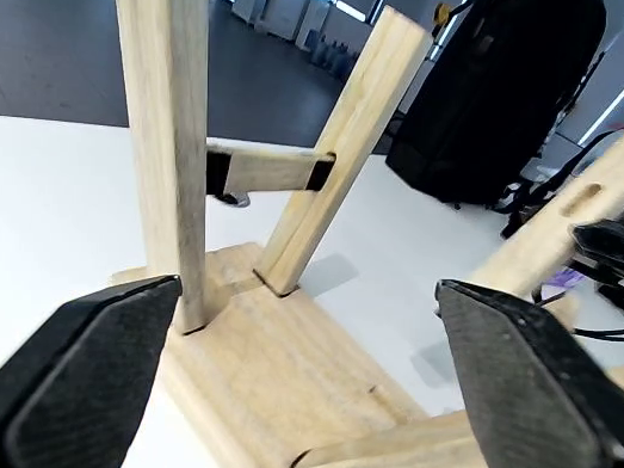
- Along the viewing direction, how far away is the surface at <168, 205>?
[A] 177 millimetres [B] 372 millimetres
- [A] 177 millimetres
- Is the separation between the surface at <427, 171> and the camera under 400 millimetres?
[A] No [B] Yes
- [A] No
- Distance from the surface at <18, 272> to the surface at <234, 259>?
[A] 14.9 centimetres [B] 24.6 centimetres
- [A] 14.9 centimetres
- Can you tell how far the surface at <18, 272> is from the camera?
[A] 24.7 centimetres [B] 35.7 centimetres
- [A] 24.7 centimetres
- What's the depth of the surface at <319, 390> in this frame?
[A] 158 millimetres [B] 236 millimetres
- [B] 236 millimetres
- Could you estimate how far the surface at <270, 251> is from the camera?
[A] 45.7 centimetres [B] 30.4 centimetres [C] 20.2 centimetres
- [B] 30.4 centimetres
